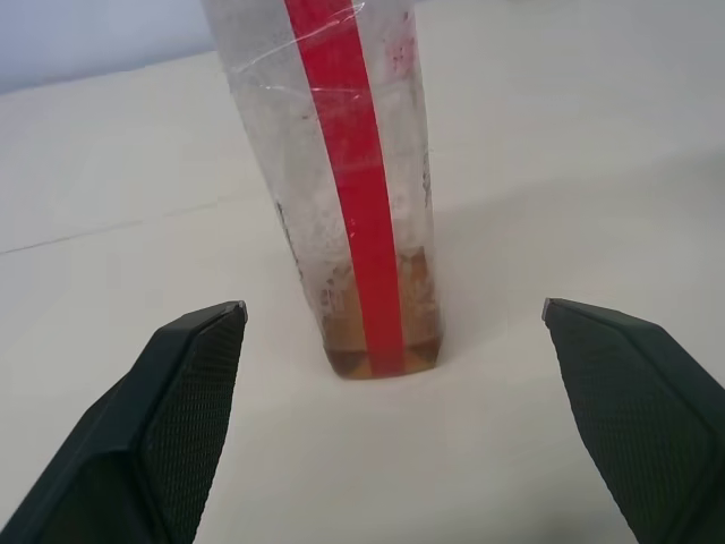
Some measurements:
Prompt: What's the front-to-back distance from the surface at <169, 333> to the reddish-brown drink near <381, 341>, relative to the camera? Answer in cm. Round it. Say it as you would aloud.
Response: eight centimetres

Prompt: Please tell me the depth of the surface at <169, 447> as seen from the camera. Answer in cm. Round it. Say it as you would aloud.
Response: six centimetres

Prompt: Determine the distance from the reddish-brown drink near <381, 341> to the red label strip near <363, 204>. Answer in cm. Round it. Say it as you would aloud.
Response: five centimetres

